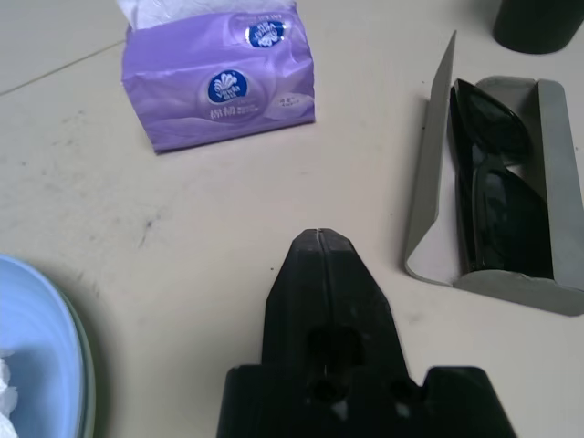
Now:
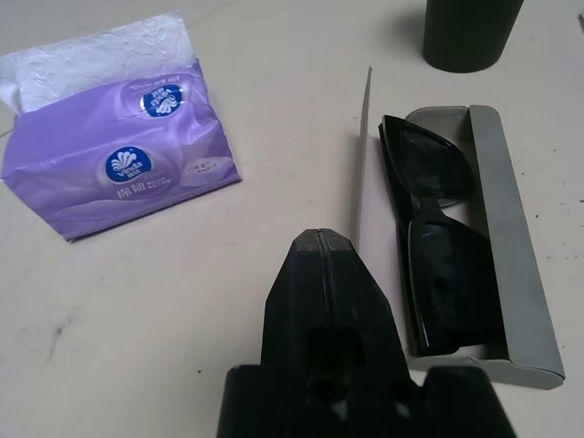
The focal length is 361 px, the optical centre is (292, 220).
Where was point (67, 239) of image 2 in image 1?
[155, 150]
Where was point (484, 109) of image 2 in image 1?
[552, 84]
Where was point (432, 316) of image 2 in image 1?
[488, 243]
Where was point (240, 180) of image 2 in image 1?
[313, 121]
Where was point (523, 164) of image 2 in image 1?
[577, 141]
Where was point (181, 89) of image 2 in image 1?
[283, 26]
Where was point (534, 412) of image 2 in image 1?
[562, 333]
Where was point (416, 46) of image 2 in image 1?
[487, 26]
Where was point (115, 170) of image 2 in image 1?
[215, 90]
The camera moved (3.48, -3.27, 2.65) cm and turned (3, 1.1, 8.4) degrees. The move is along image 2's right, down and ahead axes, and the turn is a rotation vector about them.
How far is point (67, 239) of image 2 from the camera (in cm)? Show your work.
In image 1: (155, 150)
Lens distortion: small
Without the rotation = (155, 150) rotated by (-3, -1.1, -8.4) degrees = (141, 190)
Shift in x = 141 - 67 = 74 px
Pixels from centre = 141 - 292 = -151 px
Depth = (focal length · move right - pixels from centre · move ahead) / shift = (361 · 3.48 - (-151) · 2.65) / 74 = (1256.28 - (-400.15)) / 74 = 1656.43 / 74 = 22.4 cm
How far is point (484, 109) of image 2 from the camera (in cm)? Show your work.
In image 1: (552, 84)
Lens distortion: small
Without the rotation = (552, 84) rotated by (-3, -1.1, -8.4) degrees = (516, 72)
Shift in y = 72 - 109 = -37 px
Pixels from centre = 72 - 220 = -148 px
Depth = (focal length · move down - pixels from centre · move ahead) / shift = (361 · (-3.27) - (-148) · 2.65) / (-37) = (-1180.47 - (-392.2)) / (-37) = -788.27 / (-37) = 21.3 cm
